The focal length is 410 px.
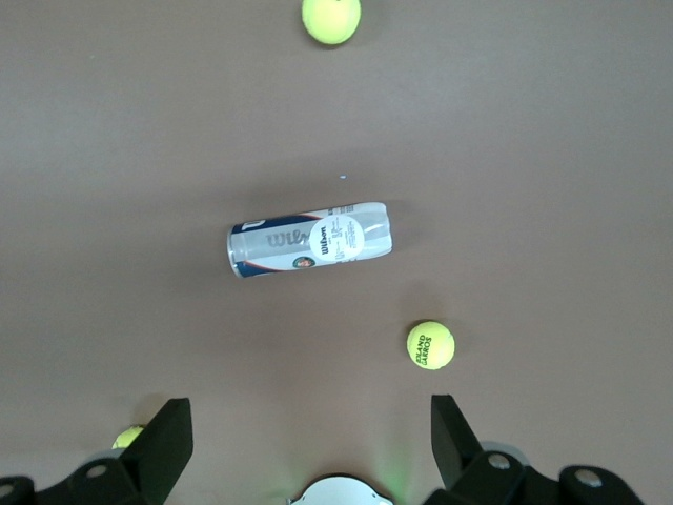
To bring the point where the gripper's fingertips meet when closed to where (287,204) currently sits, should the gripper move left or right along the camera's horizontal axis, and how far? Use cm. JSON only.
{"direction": "left", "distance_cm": 6.2}

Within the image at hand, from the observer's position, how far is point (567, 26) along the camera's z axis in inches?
19.67

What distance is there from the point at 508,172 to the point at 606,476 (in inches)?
20.35

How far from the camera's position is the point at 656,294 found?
0.60m

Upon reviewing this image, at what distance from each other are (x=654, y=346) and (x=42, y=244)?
3.108 feet

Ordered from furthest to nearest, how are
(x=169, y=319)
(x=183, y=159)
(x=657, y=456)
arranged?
(x=657, y=456) > (x=169, y=319) > (x=183, y=159)

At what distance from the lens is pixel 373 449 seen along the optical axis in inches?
27.48

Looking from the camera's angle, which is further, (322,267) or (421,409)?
(421,409)

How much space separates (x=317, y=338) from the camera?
0.64 metres

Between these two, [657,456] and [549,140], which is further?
[657,456]

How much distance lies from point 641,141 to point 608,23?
0.16m

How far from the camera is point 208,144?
1.826ft

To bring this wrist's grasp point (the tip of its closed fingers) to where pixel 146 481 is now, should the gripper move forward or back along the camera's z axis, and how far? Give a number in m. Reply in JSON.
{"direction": "back", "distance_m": 0.049}

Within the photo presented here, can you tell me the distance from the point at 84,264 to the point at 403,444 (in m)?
0.59

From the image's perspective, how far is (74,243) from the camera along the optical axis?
1.982ft

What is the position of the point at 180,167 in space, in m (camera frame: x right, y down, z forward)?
(-0.222, -0.121, 0.567)

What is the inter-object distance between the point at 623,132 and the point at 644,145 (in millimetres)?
36

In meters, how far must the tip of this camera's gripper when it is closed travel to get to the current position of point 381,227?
0.37

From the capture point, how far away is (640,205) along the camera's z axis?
22.08 inches

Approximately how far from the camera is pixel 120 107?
0.55 meters

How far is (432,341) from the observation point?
1.874 ft

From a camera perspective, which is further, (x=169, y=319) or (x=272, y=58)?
(x=169, y=319)

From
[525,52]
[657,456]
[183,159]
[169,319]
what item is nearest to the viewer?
[525,52]

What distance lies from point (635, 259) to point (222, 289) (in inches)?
24.02

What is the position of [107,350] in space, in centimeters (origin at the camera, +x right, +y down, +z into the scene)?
(-37.6, 15.7, 65.6)

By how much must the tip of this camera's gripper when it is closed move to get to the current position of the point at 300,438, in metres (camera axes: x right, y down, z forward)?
(-0.056, 0.256, 0.532)

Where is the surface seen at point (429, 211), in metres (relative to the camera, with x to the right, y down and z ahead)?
(0.128, -0.059, 0.574)
